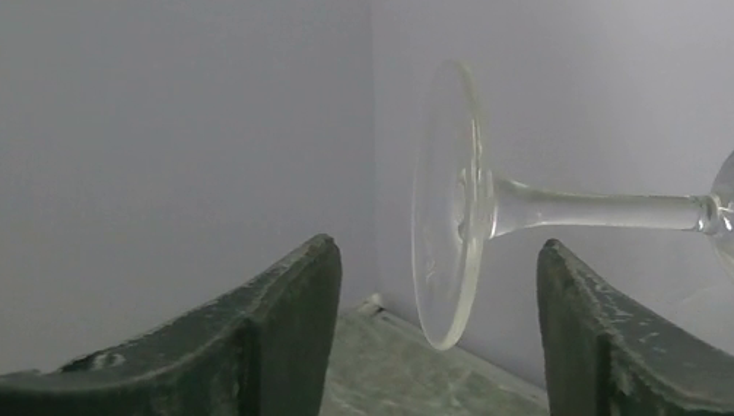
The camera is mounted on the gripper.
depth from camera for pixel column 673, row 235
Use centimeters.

Estimated at 63 centimeters.

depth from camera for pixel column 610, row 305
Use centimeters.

Estimated at 10 centimeters.

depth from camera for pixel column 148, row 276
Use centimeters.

Estimated at 70 centimeters.

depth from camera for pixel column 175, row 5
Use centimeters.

Estimated at 63 centimeters.

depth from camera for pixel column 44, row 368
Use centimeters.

Estimated at 65 centimeters.

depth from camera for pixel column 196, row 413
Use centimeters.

Estimated at 7 centimeters.

